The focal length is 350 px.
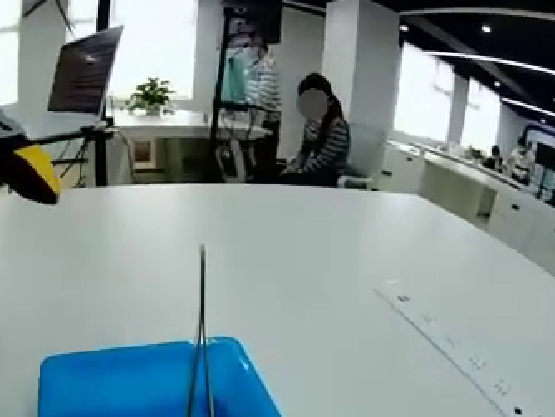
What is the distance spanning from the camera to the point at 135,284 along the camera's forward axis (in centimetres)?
33.7

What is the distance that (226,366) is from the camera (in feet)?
0.651

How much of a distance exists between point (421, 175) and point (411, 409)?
9.787 ft

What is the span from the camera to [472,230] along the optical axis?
833 millimetres

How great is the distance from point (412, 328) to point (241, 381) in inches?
9.53

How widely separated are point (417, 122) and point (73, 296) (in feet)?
18.613

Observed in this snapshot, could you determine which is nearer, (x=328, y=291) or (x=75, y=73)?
(x=328, y=291)

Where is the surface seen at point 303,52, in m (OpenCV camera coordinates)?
(0.443, -2.179, 4.553)

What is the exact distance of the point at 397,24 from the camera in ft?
13.223

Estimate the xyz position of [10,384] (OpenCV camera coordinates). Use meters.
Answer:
(-0.188, 0.121, 0.173)

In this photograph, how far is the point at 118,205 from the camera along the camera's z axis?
56.6cm

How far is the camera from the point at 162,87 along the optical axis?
3.014 m

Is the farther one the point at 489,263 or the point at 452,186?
the point at 452,186

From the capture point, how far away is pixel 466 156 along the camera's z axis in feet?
16.059

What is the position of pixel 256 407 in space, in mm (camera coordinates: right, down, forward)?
(-8, 106, 166)

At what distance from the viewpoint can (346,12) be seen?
392.3 centimetres

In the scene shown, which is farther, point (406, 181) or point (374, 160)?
point (406, 181)

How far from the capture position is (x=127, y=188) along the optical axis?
0.667 m

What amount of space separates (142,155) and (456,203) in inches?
128.63

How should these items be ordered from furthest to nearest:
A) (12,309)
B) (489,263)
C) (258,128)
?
(258,128) → (489,263) → (12,309)

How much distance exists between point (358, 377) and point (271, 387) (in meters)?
0.077

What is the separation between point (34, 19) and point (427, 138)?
5823 mm

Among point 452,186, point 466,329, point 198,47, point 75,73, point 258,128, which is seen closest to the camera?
point 466,329
